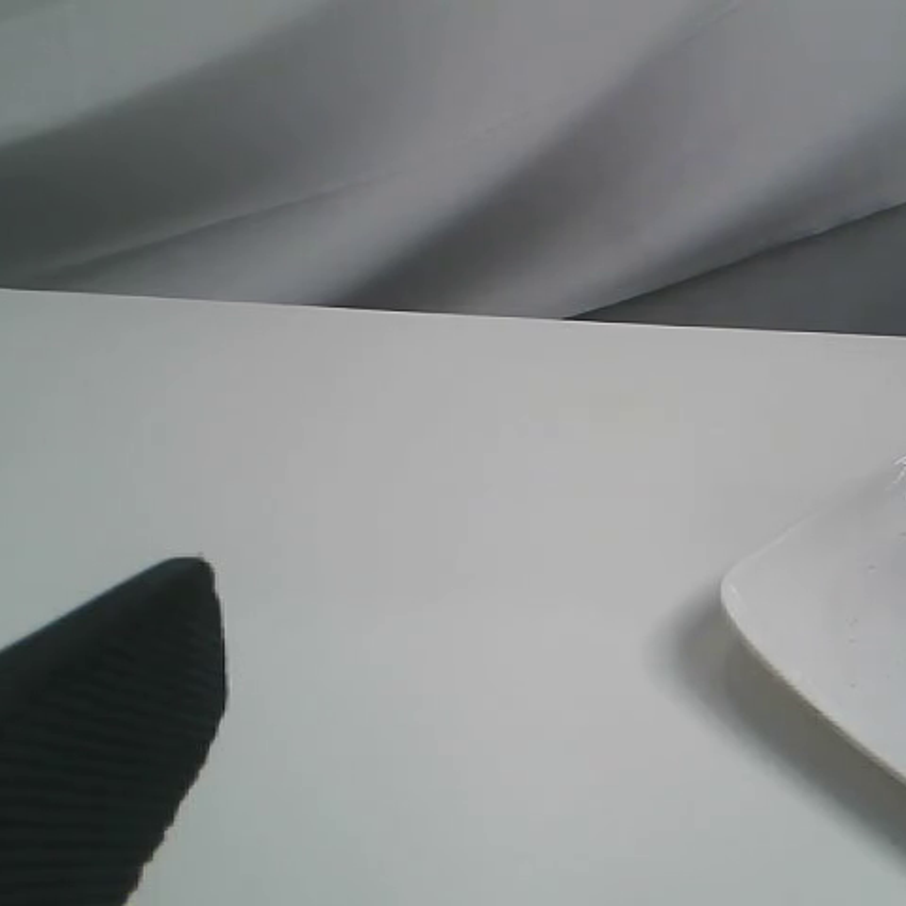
Align with the plate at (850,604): left or right?
=> right
Along the approach vector, what's the offset from the TCP to the plate? Answer in inches.
=> 10 inches
